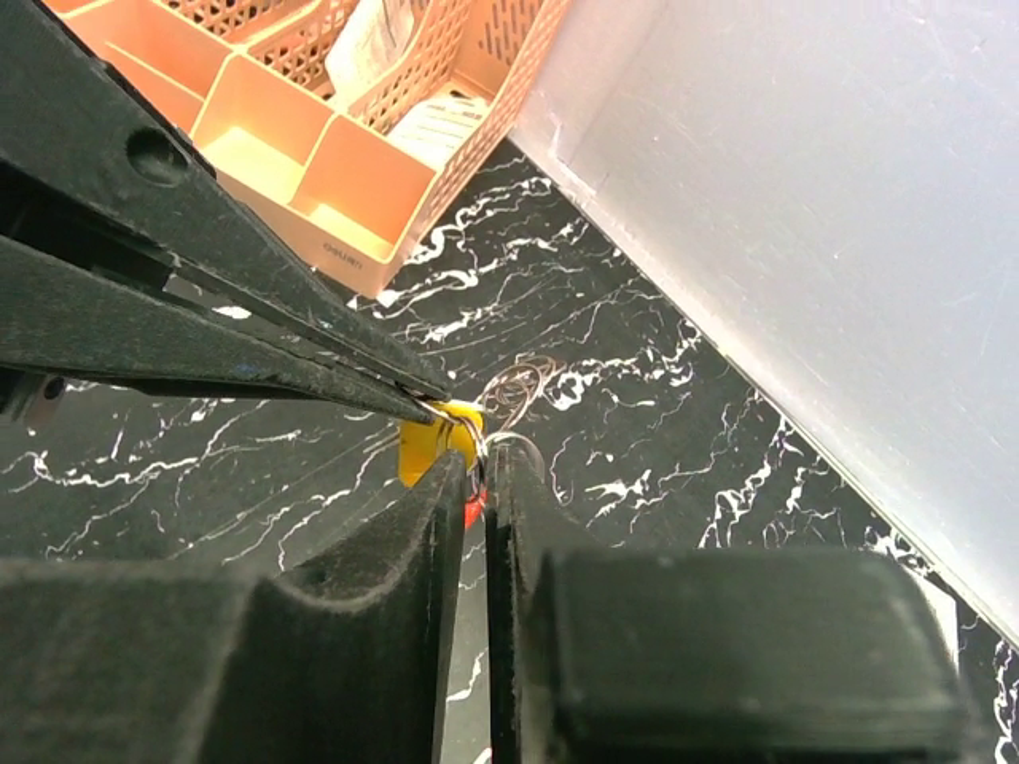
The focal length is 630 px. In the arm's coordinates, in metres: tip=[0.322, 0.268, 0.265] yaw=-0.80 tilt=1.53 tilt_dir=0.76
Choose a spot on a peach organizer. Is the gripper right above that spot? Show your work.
Peach organizer: at (231, 67)
Where the gripper would land: (476, 458)
Error right in the image ≈ -0.138 m
Error up in the image ≈ 0.357 m
Image right, in the arm's axes = (cos(yaw), sin(yaw)) = (cos(-0.80), sin(-0.80)) = (0.697, -0.717)
Image up, in the arm's axes = (-sin(yaw), cos(yaw)) = (0.717, 0.697)
Move = error right × image right + error up × image up = -0.138 × (0.697, -0.717) + 0.357 × (0.717, 0.697) = (0.160, 0.348) m
Goal = tip + move = (0.322, 0.268) + (0.160, 0.348) = (0.482, 0.616) m
Length of the move = √(0.160² + 0.348²) = 0.383 m
Lined up (within 0.02 m)? 0.383 ≥ 0.02, so no
